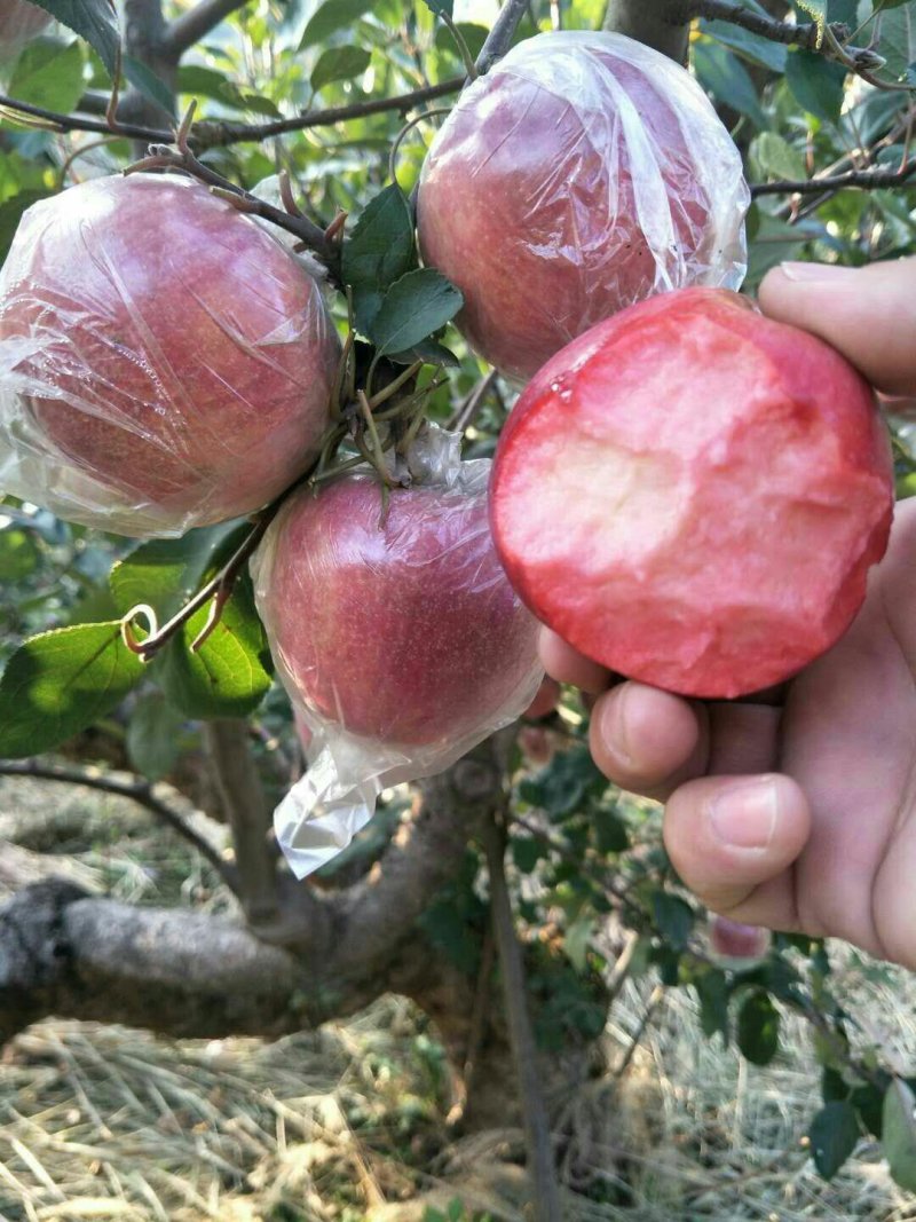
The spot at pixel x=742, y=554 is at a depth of 27.6 cm.
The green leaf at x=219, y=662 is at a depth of 38.9 cm.
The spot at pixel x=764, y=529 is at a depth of 27.6 cm.
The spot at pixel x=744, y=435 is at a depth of 27.6 cm.
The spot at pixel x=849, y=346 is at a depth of 29.1 cm.
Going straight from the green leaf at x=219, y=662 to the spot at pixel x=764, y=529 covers 17.0 cm.
